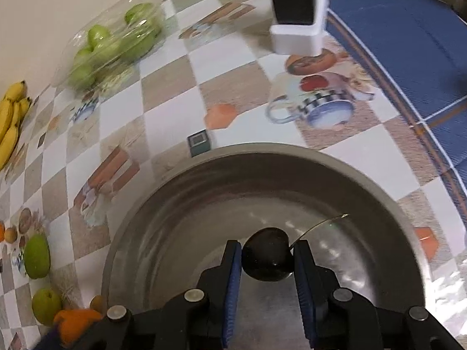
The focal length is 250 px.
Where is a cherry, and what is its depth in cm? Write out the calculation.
Location: (268, 259)
Opposite edges: (260, 229), (271, 282)
Size in pixels = √((271 − 260)² + (282 − 229)²) = 54 px
Real size ≈ 2.8 cm
Depth = focal length × real size / size in pixels = 250 × 2.8 / 54 = 13.0 cm
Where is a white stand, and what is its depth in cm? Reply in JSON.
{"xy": [298, 40], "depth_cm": 21.2}
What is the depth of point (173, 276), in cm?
18.3
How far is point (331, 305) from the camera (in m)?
0.07
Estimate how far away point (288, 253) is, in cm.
12.1
